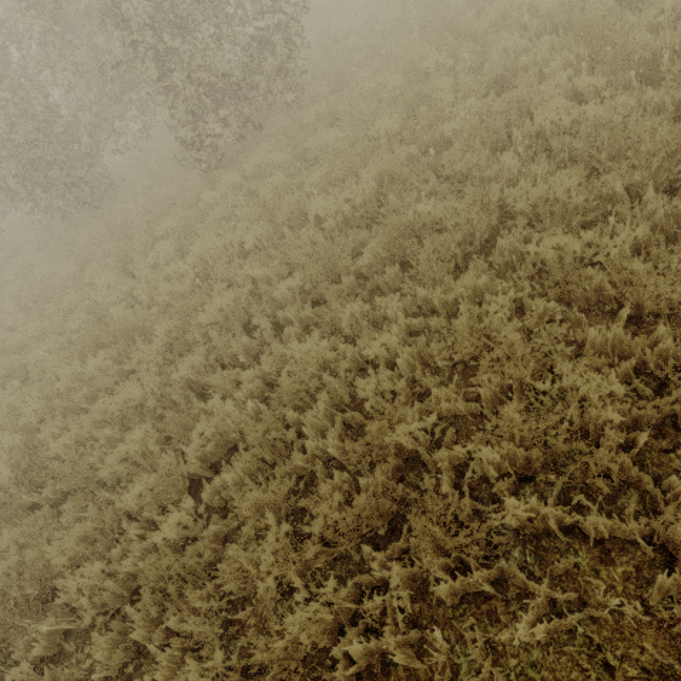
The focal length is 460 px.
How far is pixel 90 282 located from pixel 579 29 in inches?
386

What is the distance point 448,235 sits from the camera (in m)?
5.32

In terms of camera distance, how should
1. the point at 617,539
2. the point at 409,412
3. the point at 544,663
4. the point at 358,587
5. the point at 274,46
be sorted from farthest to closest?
the point at 274,46 > the point at 409,412 > the point at 358,587 > the point at 617,539 > the point at 544,663

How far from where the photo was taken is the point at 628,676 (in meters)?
2.74

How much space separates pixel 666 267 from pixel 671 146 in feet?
4.01

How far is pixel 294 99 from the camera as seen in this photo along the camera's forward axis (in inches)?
388

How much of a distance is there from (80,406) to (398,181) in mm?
5910

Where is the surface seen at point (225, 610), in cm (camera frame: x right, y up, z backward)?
(-106, -249, -409)

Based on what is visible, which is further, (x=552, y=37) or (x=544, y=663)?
(x=552, y=37)

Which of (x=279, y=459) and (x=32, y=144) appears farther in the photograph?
(x=32, y=144)

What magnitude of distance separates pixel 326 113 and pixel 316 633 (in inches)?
363

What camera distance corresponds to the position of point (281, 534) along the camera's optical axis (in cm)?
368

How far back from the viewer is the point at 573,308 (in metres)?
4.52

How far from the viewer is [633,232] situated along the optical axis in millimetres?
4568

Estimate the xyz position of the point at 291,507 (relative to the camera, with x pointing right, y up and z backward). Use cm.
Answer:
(-47, -160, -427)

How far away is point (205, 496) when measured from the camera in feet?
15.7

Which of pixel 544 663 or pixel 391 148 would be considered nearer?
pixel 544 663

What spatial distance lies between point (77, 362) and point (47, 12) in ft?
25.4

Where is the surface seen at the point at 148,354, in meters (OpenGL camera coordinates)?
(-2.70, -0.20, -6.36)

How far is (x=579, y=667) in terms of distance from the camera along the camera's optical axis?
2.86 m

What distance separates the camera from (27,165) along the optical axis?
10.9 metres

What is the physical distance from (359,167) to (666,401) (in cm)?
558

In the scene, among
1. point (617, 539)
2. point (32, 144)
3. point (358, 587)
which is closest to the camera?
point (617, 539)
